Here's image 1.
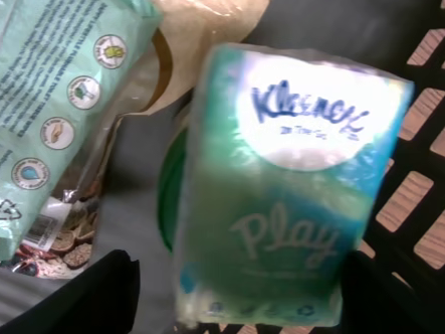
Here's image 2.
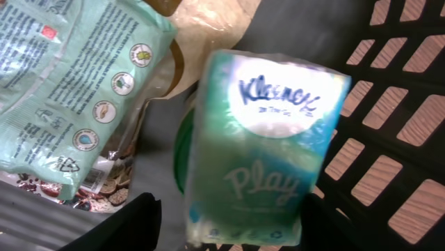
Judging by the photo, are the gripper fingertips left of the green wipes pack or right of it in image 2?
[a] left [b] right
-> b
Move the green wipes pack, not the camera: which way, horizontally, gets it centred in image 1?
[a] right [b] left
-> a
